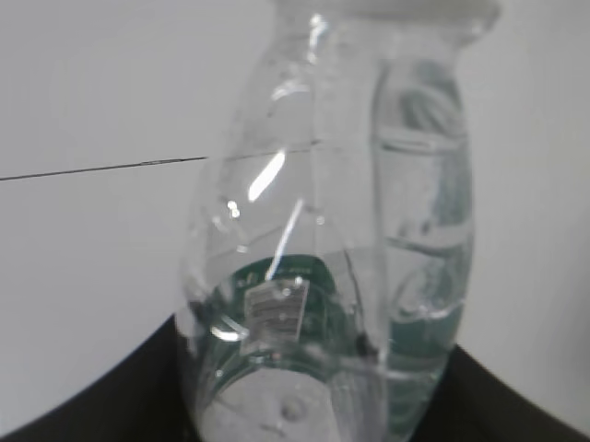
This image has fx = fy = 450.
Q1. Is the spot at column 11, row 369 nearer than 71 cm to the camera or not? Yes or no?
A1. Yes.

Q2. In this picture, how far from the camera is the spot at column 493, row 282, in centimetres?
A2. 29.9

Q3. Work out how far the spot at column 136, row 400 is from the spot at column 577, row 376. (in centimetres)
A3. 23.0

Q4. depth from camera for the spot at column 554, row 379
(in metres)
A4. 0.245

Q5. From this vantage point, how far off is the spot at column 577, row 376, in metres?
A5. 0.226

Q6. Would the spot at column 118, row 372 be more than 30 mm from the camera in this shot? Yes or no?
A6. Yes.

